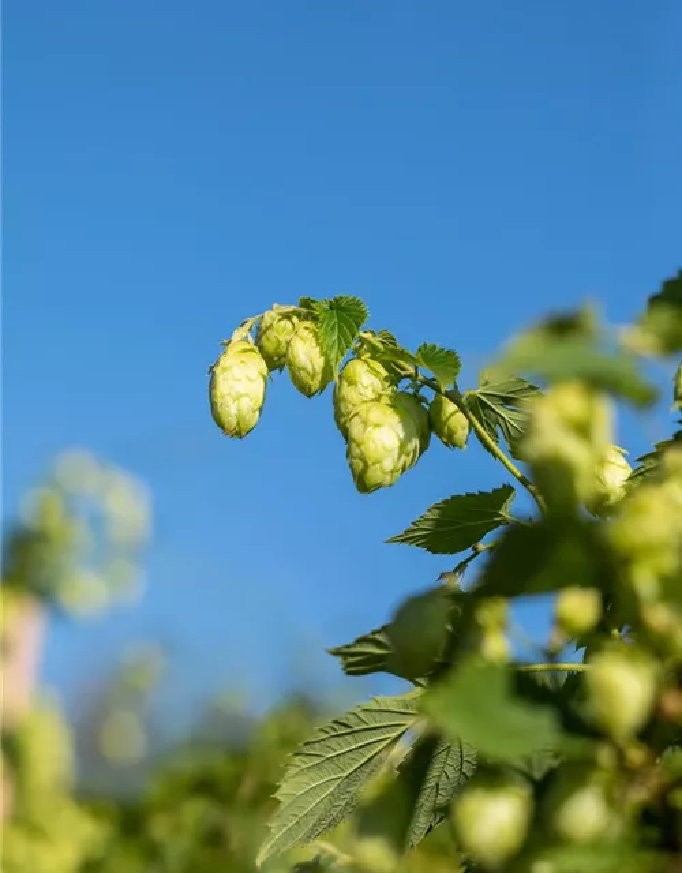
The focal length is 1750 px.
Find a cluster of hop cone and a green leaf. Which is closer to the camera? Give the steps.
Cluster of hop cone: at (358, 396), depth ≈ 59.8 cm
Green leaf: at (336, 770), depth ≈ 51.7 cm
Compare the depths: 51.7 < 59.8
Answer: green leaf
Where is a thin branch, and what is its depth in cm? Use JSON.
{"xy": [484, 437], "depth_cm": 56.8}
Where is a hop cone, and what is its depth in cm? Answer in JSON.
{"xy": [386, 441], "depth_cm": 57.3}
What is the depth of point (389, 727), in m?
0.511
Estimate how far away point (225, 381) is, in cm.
63.8
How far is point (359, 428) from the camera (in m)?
0.579
